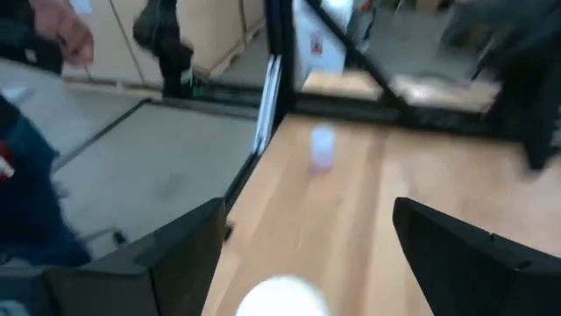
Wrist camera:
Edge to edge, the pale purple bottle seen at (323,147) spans 3 centimeters.
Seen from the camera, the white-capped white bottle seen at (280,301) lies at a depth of 16 centimeters.
